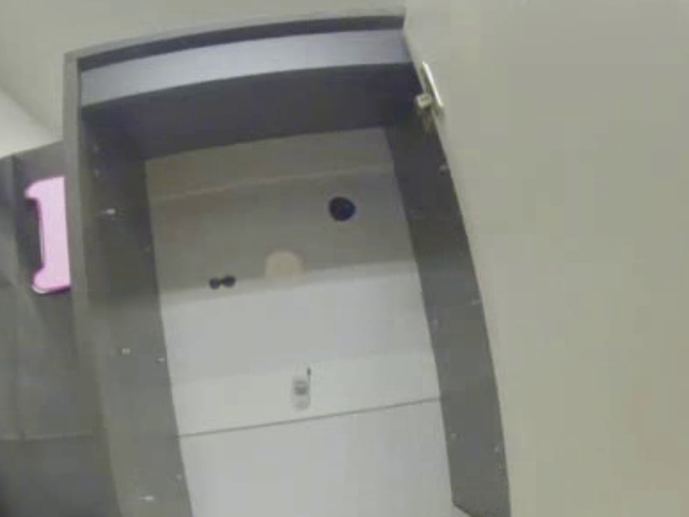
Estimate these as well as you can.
Operator: So how far is the point at (341,487) from the point at (87,326) (cm)? A rough figure will do.
Robot: 46 cm
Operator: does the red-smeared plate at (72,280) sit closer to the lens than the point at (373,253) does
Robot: can't see any red-smeared plate
